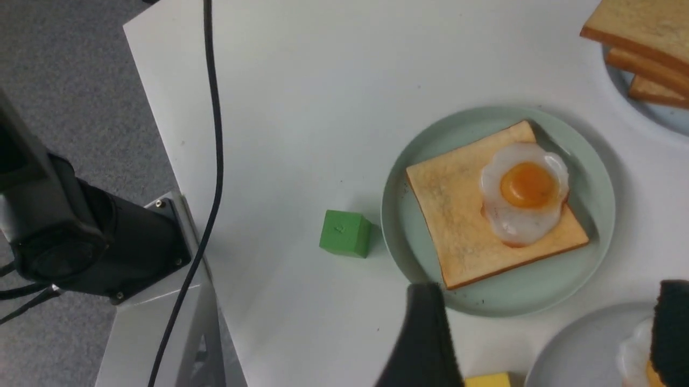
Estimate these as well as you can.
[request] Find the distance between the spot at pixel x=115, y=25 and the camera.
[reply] 77.1 in
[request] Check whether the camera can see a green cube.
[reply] yes
